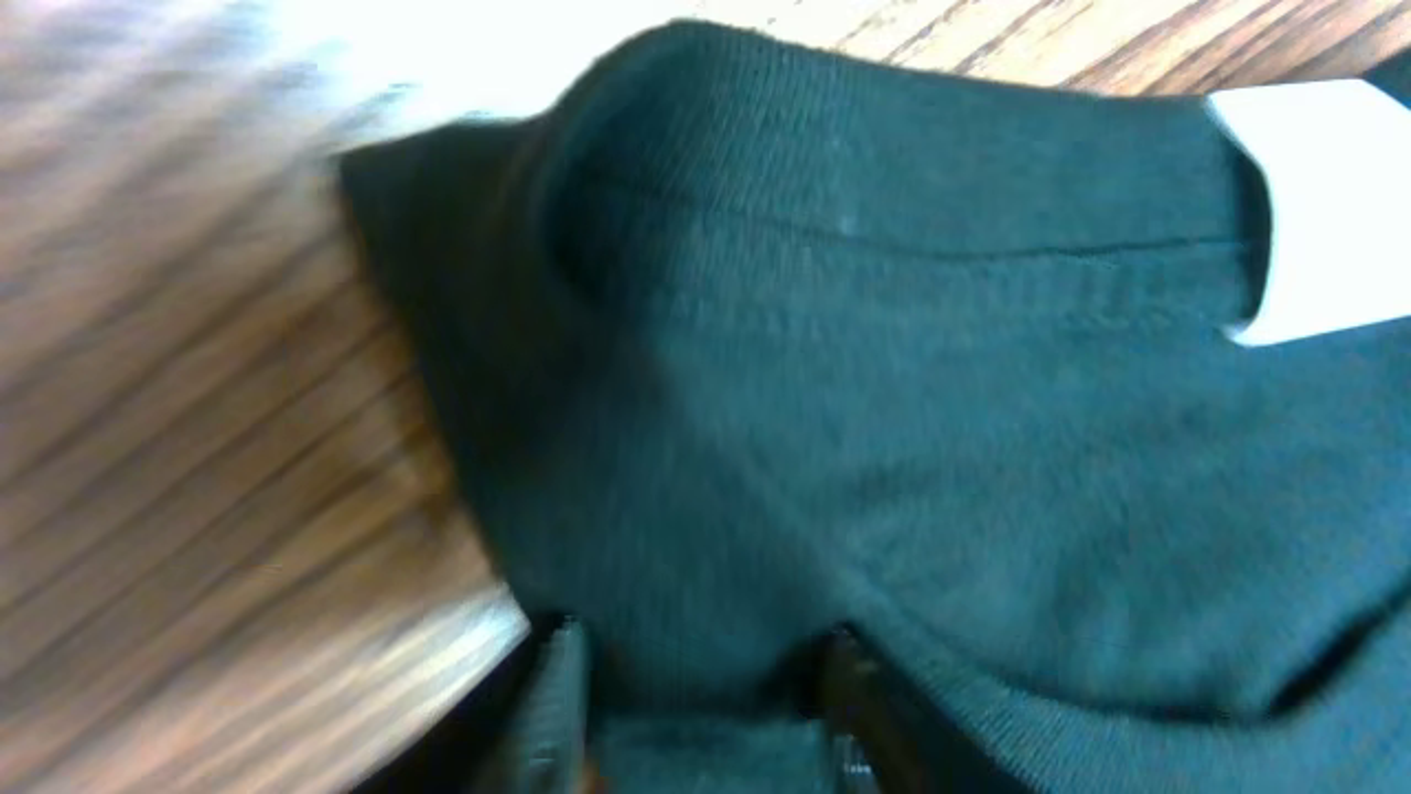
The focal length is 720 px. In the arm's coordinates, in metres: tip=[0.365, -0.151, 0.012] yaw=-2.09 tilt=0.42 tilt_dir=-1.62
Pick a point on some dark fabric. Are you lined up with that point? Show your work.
Dark fabric: at (816, 296)
Where the gripper would land: (681, 622)
Gap right in the image ≈ 0.023 m
Gap up in the image ≈ 0.044 m
Image right, in the arm's axes = (cos(yaw), sin(yaw)) = (cos(-2.09), sin(-2.09)) = (-0.496, -0.868)
Image up, in the arm's axes = (-sin(yaw), cos(yaw)) = (0.868, -0.496)
Move = gap right · image right + gap up · image up = 0.023 · (-0.496, -0.868) + 0.044 · (0.868, -0.496) = (0.027, -0.042) m
Goal = tip + move = (0.365, -0.151) + (0.027, -0.042) = (0.392, -0.193) m
Length of the move = √(0.027² + (-0.042)²) = 0.050 m
Lined up (within 0.02 m)? 0.050 ≥ 0.02, so no
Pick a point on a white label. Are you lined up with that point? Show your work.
White label: at (1319, 133)
Where the gripper would land: (681, 622)
Gap right in the image ≈ 0.129 m
Gap up in the image ≈ 0.071 m
Image right, in the arm's axes = (cos(yaw), sin(yaw)) = (cos(-2.09), sin(-2.09)) = (-0.496, -0.868)
Image up, in the arm's axes = (-sin(yaw), cos(yaw)) = (0.868, -0.496)
Move = gap right · image right + gap up · image up = 0.129 · (-0.496, -0.868) + 0.071 · (0.868, -0.496) = (-0.002, -0.147) m
Goal = tip + move = (0.365, -0.151) + (-0.002, -0.147) = (0.363, -0.298) m
Length of the move = √((-0.002)² + (-0.147)²) = 0.147 m
Lined up (within 0.02 m)? 0.147 ≥ 0.02, so no
